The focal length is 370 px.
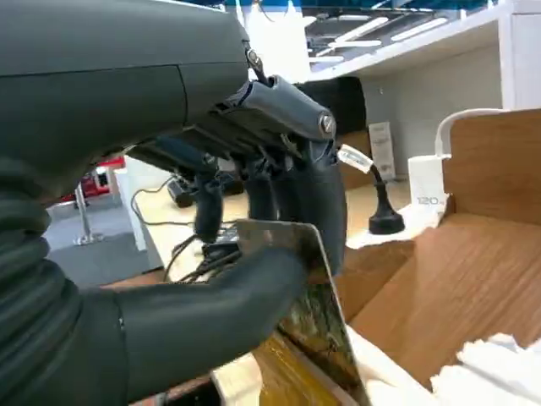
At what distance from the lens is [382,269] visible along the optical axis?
208 millimetres

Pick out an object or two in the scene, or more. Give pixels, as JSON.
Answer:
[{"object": "card", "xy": [312, 313]}]

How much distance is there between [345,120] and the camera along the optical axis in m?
0.720

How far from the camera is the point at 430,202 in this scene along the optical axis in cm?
40.7

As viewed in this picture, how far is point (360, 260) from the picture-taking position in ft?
0.687
